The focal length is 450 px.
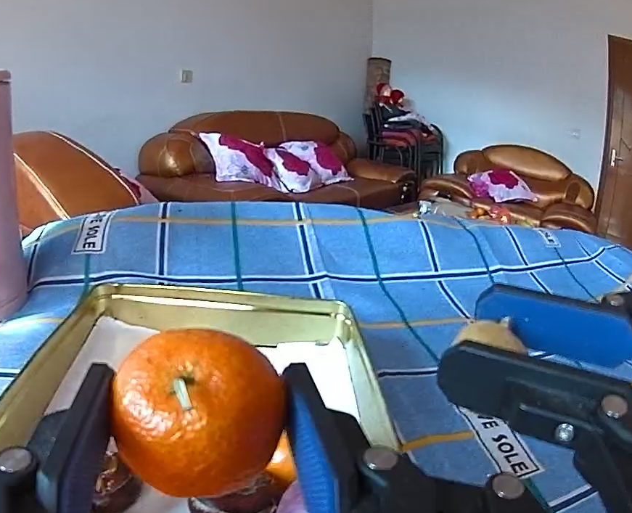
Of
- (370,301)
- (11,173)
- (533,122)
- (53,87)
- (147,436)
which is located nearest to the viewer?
(147,436)

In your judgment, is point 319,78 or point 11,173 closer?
point 11,173

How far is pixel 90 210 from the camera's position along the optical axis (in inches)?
43.91

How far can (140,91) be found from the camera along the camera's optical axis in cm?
251.5

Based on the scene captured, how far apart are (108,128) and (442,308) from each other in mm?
2527

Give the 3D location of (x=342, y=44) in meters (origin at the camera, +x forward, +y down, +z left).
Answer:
(4.105, -2.094, -0.361)

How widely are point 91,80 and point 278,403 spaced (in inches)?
106.17

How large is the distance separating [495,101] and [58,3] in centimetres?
380.4

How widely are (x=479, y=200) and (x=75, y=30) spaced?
300.5cm

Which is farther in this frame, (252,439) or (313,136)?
(313,136)

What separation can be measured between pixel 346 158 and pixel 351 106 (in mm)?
1032

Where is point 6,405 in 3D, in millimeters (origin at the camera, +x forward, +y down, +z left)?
(175, 78, 152)

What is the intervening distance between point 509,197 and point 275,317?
338.9 cm

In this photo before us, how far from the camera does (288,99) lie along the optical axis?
3.639 meters

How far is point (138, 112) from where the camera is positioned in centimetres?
255.1

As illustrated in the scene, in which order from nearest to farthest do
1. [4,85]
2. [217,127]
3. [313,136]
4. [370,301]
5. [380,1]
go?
[4,85] → [370,301] → [217,127] → [313,136] → [380,1]

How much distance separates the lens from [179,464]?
8.7cm

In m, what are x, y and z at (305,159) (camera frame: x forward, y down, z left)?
(3.025, -0.661, 0.056)

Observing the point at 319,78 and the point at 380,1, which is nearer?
the point at 319,78

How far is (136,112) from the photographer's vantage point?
254.5cm

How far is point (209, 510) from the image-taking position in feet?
0.538

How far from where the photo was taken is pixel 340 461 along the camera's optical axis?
8.0 centimetres

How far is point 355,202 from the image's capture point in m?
2.934
